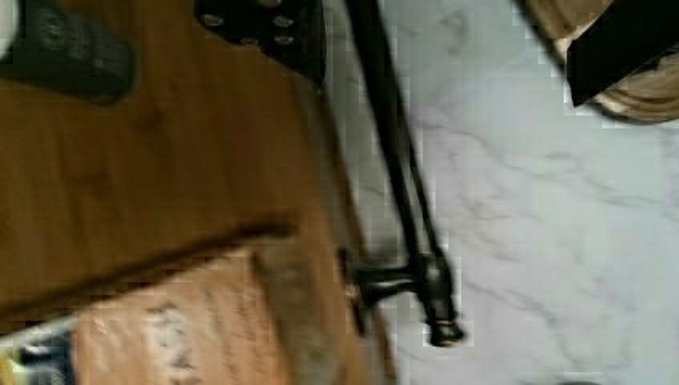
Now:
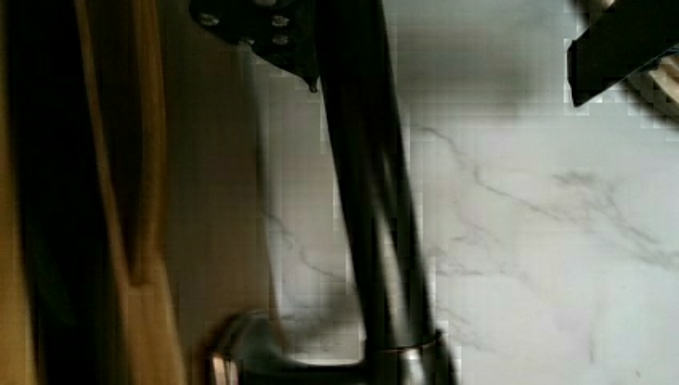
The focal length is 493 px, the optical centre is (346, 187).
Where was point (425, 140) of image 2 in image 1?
[464, 140]
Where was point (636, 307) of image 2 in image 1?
[602, 229]
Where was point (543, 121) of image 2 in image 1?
[538, 123]
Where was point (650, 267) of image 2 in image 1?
[608, 204]
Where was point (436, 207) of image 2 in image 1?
[477, 180]
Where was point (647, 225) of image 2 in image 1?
[605, 180]
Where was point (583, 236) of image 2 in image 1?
[567, 190]
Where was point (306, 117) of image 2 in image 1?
hidden
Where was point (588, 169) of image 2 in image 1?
[567, 150]
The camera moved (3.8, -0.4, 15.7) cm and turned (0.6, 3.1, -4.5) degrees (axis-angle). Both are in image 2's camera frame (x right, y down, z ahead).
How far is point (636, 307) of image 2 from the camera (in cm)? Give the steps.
Same point in image 1: (602, 229)
Lens distortion: small
Without the rotation = (602, 229) rotated by (-0.6, -3.1, 4.5) degrees = (565, 251)
Parallax in x = 565 - 636 = -71 px
Pixels from centre = 565 - 346 = 219 px
Depth = (focal length * move right - pixels from centre * move ahead) / parallax = (493 * 3.8 - 219 * 15.7) / (-71) = (1873.4 - 3438.3) / (-71) = -1564.9 / (-71) = 22.0 cm
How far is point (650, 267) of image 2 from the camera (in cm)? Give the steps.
Same point in image 1: (608, 204)
Lens distortion: small
Without the rotation = (608, 204) rotated by (-0.6, -3.1, 4.5) degrees = (573, 228)
Parallax in x = 573 - 650 = -77 px
Pixels from centre = 573 - 346 = 227 px
Depth = (focal length * move right - pixels from centre * move ahead) / parallax = (493 * 3.8 - 227 * 15.7) / (-77) = (1873.4 - 3563.9) / (-77) = -1690.5 / (-77) = 22.0 cm
